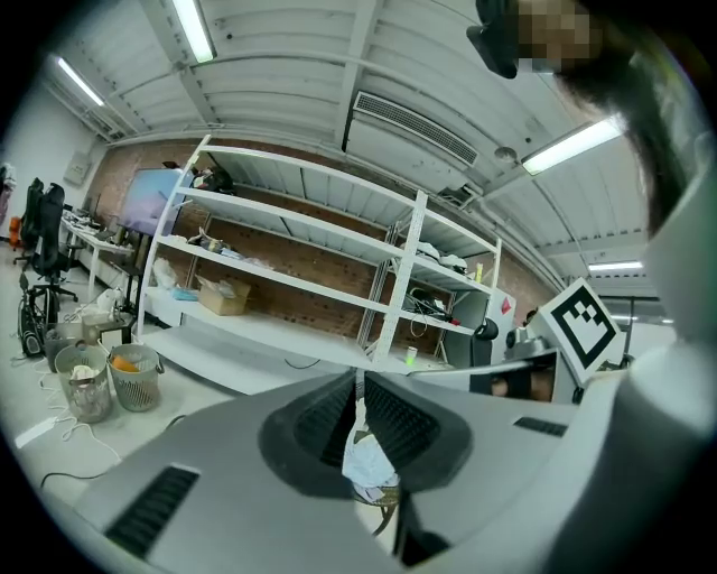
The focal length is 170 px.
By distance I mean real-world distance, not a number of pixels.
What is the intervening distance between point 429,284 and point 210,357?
234.1 centimetres

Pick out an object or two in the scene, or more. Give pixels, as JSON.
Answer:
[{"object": "clothes", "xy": [370, 465]}]

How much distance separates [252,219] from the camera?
1299 mm

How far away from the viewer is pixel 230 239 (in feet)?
4.96

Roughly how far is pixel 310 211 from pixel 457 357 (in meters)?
2.24

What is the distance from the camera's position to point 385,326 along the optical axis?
1.17 m

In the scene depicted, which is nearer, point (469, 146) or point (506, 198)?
point (469, 146)

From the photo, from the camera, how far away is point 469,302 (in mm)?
1678

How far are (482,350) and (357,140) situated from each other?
2321 mm

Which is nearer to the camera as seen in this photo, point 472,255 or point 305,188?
point 305,188

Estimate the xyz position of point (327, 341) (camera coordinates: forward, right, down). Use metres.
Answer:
(1.395, -0.278, 0.462)

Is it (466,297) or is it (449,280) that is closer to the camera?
(449,280)

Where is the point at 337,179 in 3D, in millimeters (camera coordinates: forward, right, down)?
(1188, -176, -852)

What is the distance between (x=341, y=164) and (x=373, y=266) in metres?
1.32

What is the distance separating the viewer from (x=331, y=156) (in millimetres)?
1705

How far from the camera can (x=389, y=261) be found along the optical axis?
1.78 meters

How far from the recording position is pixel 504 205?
1790 millimetres

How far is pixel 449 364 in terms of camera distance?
1.67 meters
